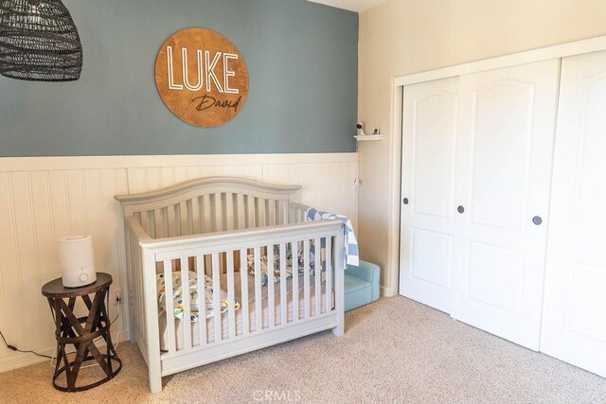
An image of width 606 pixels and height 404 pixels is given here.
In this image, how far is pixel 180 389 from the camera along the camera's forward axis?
2205 mm

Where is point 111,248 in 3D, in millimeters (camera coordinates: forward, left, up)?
(2684, 1287, -311)

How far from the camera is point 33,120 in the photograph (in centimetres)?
238

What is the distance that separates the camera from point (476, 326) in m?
2.93

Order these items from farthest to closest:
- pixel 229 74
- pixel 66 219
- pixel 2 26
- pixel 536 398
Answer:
pixel 229 74 → pixel 66 219 → pixel 536 398 → pixel 2 26

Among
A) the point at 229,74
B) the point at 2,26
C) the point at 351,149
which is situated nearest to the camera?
the point at 2,26

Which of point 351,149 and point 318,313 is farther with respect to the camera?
point 351,149

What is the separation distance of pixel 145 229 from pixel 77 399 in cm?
106

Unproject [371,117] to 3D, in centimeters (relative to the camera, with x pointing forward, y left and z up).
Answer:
(359, -62, 76)

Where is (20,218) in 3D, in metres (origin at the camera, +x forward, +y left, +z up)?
(2.39, 1.69, -0.10)

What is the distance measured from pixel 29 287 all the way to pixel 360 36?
3208 millimetres

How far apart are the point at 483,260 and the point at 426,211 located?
60 centimetres

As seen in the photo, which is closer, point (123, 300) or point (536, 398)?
point (536, 398)

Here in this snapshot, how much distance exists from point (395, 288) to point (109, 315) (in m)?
2.32

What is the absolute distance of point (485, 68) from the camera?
2707 millimetres

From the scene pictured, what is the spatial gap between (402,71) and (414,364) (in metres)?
2.23

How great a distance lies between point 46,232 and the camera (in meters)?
2.47

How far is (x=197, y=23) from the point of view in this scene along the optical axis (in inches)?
111

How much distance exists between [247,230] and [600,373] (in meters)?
2.20

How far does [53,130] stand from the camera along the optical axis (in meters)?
2.43

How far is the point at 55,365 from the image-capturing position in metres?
2.46

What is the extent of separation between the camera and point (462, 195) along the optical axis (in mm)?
2949

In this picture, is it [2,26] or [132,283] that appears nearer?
[2,26]
